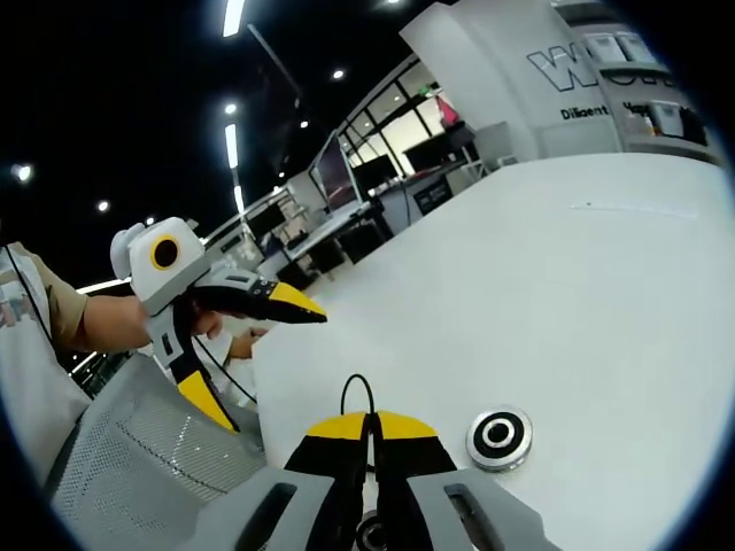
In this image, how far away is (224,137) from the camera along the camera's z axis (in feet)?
7.066

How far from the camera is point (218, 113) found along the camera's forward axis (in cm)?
171.4

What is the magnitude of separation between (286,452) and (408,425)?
185 mm

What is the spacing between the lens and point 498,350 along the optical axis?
0.186 m

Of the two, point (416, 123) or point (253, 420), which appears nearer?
point (253, 420)

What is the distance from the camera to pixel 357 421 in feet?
0.286

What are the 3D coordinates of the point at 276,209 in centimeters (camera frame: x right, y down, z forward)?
(-133.4, -116.8, 313.4)

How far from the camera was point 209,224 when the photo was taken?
4100 millimetres

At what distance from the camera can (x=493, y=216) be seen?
0.443 metres

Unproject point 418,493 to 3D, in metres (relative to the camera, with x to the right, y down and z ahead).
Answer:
(0.012, 0.051, 0.045)

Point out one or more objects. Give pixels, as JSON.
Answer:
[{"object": "ring", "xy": [357, 396]}]

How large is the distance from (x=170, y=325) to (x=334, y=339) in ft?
0.768

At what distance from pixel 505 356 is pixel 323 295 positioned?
0.425 m

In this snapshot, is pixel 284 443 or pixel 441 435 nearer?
pixel 441 435

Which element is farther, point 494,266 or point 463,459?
point 494,266

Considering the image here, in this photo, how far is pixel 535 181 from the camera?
0.500 m

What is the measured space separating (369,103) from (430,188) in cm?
245.0

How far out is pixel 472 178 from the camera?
197.7 cm
